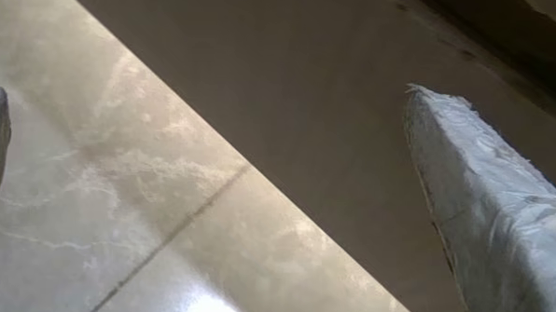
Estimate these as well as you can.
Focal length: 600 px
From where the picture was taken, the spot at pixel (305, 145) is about 0.349 meters away.
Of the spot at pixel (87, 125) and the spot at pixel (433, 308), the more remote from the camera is the spot at pixel (87, 125).
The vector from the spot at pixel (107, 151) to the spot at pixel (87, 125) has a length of 0.041 meters.
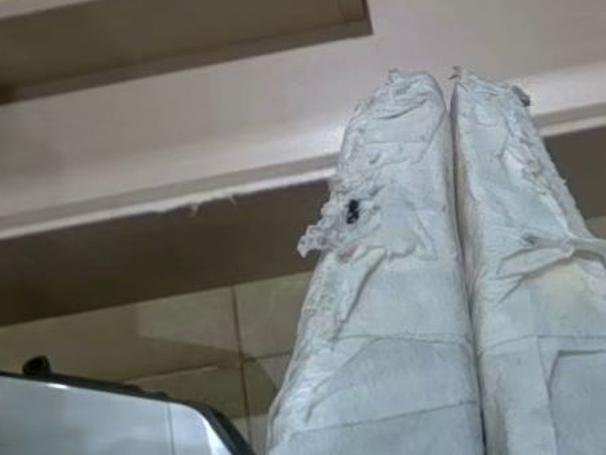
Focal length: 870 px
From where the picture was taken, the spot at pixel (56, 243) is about 0.567 meters away.
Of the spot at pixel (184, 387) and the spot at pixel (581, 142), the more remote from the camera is the spot at pixel (184, 387).
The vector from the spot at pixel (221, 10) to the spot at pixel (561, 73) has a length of 0.288 meters.
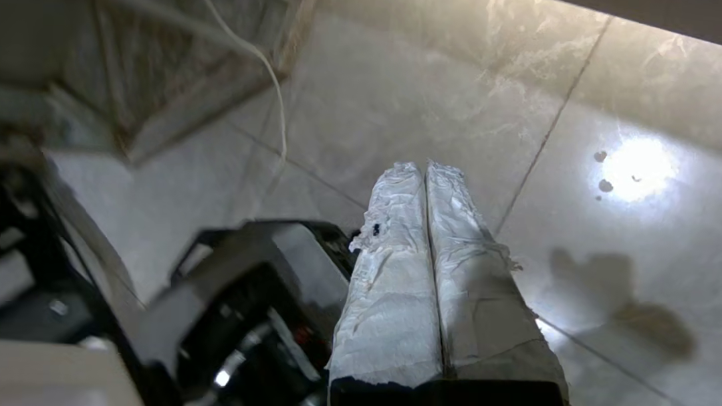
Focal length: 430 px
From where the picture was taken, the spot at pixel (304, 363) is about 0.630 meters away.
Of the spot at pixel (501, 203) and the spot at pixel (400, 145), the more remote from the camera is the spot at pixel (400, 145).
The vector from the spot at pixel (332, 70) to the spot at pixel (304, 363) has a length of 0.594 meters.
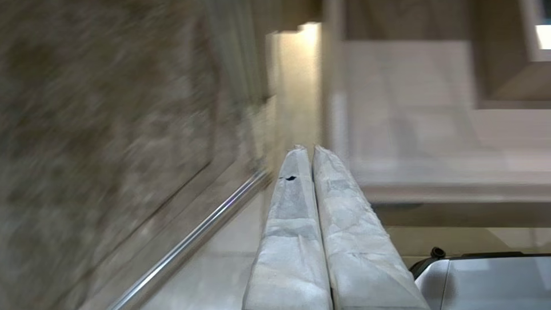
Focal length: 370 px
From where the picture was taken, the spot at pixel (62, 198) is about 0.723 meters away.
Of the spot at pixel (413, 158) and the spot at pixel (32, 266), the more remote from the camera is the spot at pixel (32, 266).
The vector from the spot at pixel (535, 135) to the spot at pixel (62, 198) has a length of 0.839 meters.
